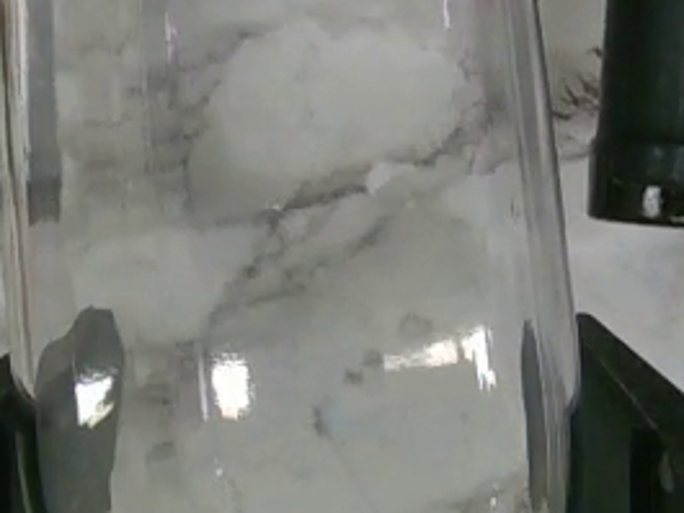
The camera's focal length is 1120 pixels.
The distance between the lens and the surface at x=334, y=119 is 12.1 cm.
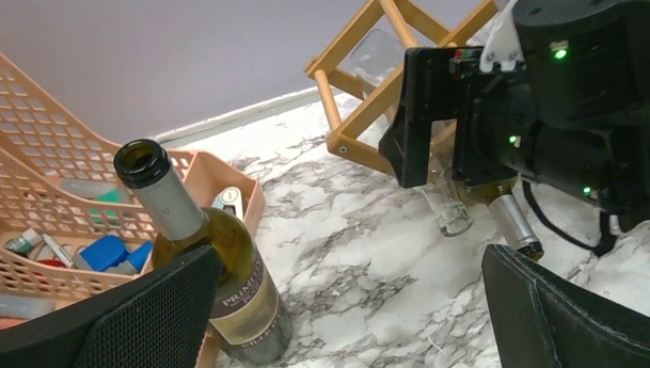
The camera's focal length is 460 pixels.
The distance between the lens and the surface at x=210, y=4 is 59.2 cm.
